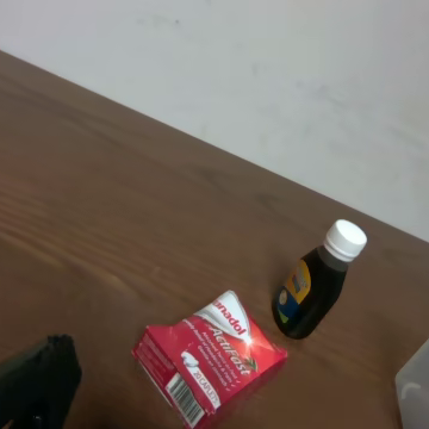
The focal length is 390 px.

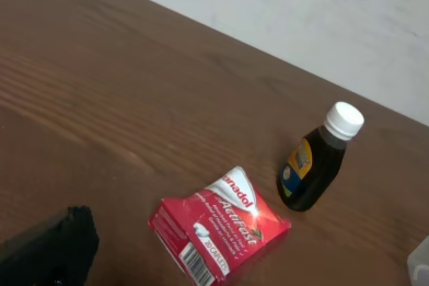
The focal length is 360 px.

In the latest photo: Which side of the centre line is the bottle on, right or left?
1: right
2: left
1: right
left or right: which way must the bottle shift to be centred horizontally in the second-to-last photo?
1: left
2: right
1: left
